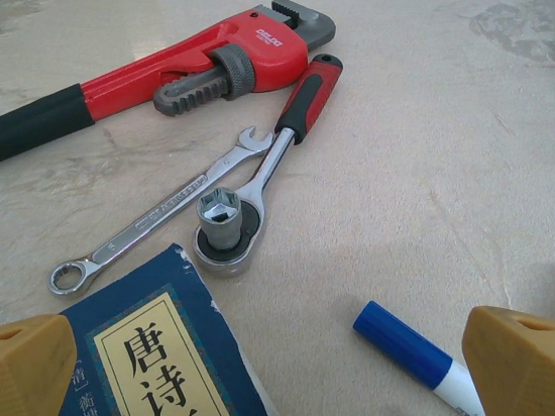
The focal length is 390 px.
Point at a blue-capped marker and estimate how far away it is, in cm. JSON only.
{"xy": [417, 353], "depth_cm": 13.8}
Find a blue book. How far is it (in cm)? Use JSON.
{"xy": [164, 358], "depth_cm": 13.5}
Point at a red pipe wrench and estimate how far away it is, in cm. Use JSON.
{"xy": [195, 56], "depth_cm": 22.8}
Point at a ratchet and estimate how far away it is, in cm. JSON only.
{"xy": [265, 177], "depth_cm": 19.0}
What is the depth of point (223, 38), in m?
0.24
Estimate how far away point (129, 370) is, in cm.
13.3
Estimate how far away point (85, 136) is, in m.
0.22
